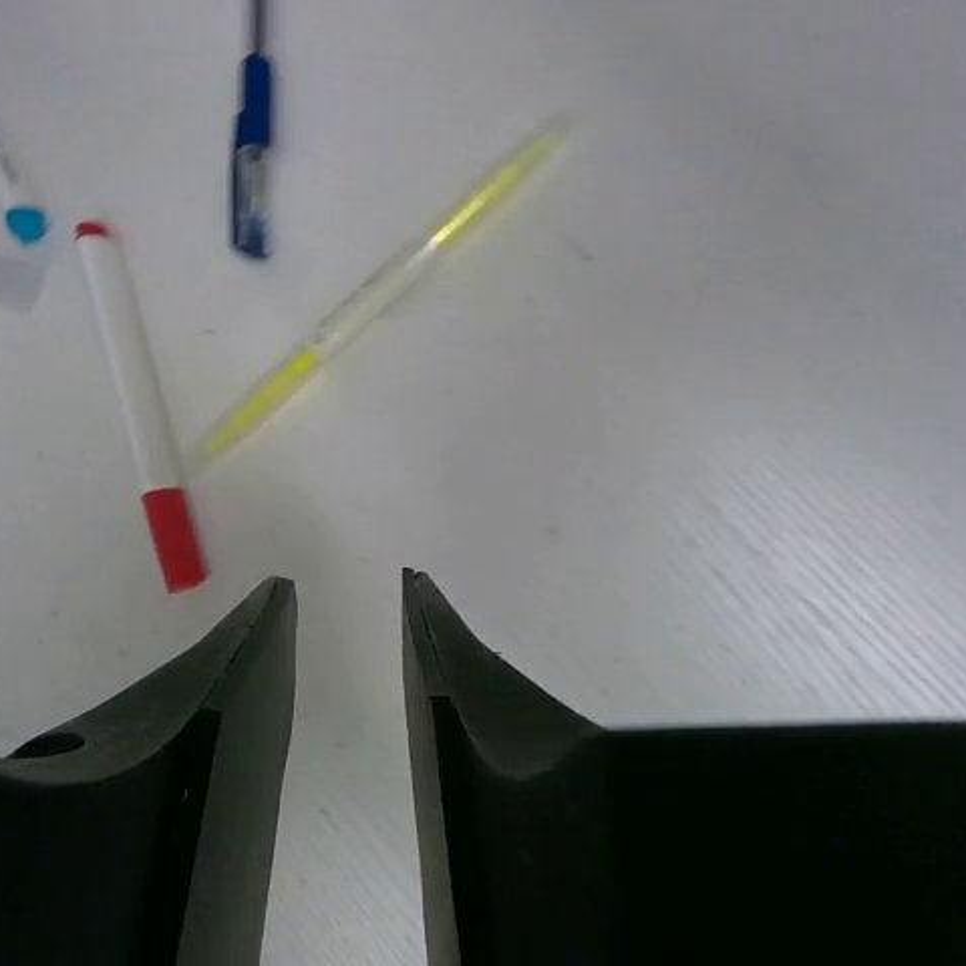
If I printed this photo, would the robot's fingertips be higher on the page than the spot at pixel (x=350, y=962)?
Yes.

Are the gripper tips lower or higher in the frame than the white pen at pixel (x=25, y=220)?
The gripper tips are lower in the frame.

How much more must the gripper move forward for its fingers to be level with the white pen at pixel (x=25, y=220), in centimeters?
About 16.0 cm along the axis.

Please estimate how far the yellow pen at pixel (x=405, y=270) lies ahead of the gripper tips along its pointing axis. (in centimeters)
About 12.2 cm along the axis.

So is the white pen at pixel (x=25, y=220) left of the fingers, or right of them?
left

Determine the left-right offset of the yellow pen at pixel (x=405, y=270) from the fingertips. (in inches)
0.6 in right.

